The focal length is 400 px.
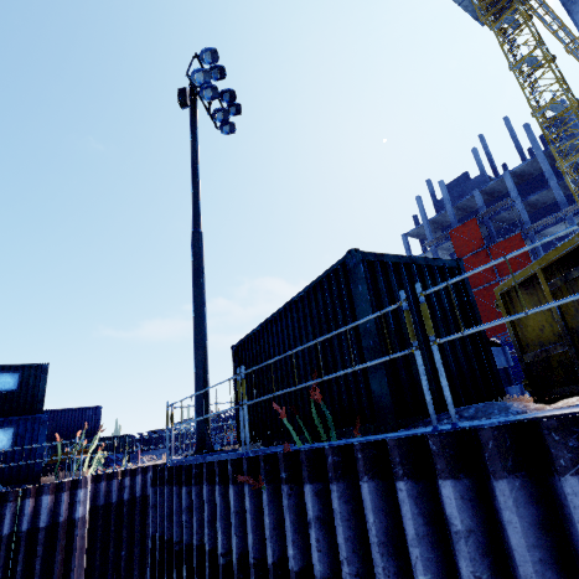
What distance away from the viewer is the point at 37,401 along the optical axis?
20.2m

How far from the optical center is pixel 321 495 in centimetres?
479

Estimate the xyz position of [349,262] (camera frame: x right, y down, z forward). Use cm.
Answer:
(95, -44, 604)

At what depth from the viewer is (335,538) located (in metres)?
4.61

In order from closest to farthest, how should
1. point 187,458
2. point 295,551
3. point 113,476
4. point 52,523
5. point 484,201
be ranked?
point 295,551, point 187,458, point 52,523, point 113,476, point 484,201

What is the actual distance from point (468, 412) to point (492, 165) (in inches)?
2253

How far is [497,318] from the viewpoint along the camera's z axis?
134ft

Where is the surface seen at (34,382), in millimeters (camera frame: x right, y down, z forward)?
(-11878, 4217, 20379)

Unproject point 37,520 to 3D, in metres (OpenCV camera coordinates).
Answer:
(-8.30, 7.59, 14.95)

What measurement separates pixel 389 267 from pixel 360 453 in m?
3.04

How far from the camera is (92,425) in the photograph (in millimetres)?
36517

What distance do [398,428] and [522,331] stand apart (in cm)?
217

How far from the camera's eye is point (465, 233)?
4443cm

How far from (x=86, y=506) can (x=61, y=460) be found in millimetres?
6350

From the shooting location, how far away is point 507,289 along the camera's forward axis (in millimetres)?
5452

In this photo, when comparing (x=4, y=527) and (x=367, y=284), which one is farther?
(x=4, y=527)

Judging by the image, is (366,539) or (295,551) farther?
(295,551)

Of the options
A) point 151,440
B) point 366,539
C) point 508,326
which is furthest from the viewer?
point 151,440

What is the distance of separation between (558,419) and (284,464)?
138 inches

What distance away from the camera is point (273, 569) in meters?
5.33

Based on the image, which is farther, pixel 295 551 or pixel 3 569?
pixel 3 569

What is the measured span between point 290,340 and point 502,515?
17.2 ft

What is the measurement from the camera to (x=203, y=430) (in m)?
9.54
